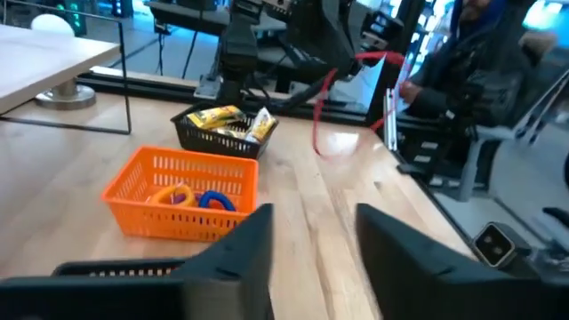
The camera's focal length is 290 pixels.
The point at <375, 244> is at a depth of 0.085 metres.
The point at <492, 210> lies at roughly 1.427 metres from the camera.
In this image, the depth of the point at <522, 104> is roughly 1.249 metres.
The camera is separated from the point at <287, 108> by 0.734 metres.
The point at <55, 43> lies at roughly 0.387 metres from the camera.
